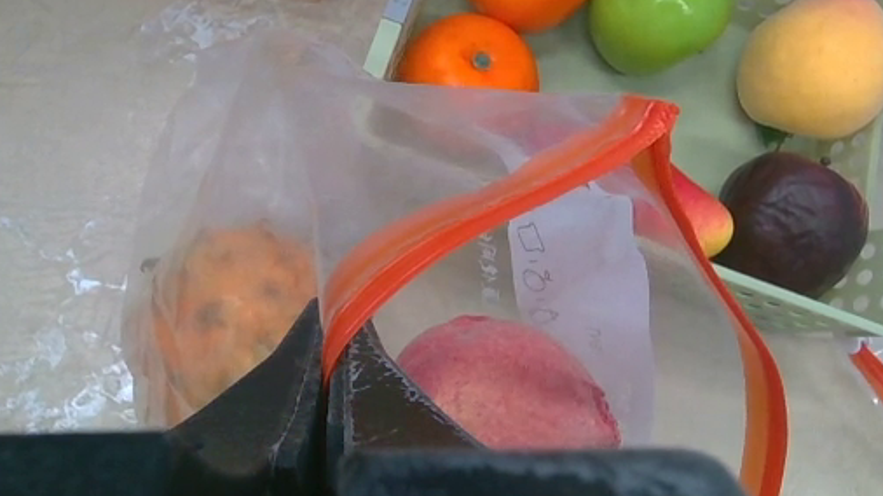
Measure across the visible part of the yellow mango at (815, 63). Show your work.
Actual size ~ 8.0 cm
Edge pixels: (781, 8), (857, 131)
Apparent size = sqrt((857 - 781)**2 + (131 - 8)**2) = 145 px
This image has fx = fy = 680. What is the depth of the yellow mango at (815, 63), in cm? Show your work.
Depth = focal length * actual size / apparent size = 680 * 8.0 / 145 = 37.5 cm
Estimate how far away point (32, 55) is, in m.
0.391
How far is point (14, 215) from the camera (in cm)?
36.6
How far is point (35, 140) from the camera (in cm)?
37.8
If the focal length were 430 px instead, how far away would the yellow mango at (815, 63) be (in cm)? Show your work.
Depth = focal length * actual size / apparent size = 430 * 8.0 / 145 = 23.7 cm
